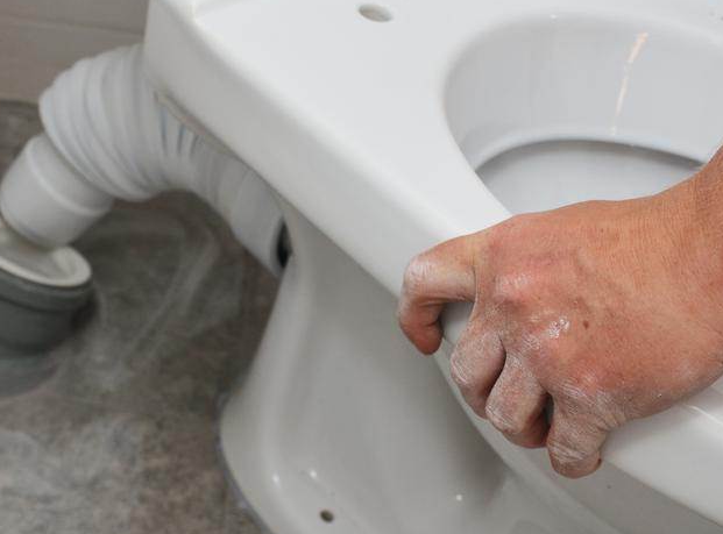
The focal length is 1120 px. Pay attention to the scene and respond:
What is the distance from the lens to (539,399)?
0.44 m

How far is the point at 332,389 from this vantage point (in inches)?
31.3

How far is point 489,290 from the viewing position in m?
0.44

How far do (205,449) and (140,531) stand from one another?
95 millimetres

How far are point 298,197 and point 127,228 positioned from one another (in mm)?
573

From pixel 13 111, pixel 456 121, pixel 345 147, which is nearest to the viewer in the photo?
pixel 345 147

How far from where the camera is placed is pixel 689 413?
17.3 inches

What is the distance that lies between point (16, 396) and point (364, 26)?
48 cm

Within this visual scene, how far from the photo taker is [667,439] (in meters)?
0.45

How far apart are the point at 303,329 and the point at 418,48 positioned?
0.26 m

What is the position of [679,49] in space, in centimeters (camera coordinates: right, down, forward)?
(19, -13, 71)

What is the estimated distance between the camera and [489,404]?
0.45 metres

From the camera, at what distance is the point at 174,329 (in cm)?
100

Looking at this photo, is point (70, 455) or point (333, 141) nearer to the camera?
point (333, 141)

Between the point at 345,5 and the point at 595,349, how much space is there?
0.29 m

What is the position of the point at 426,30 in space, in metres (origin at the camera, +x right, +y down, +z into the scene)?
(0.04, -0.13, 0.62)

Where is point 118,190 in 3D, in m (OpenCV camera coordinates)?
(-0.19, -0.06, 0.85)

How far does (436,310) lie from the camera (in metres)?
0.49

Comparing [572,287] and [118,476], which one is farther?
[118,476]

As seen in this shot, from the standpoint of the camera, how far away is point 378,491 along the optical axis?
2.64ft

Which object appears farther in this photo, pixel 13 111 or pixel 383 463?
pixel 13 111

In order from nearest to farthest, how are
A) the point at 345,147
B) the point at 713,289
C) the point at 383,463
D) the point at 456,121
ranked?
1. the point at 713,289
2. the point at 345,147
3. the point at 456,121
4. the point at 383,463

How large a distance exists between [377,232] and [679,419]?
0.15 m
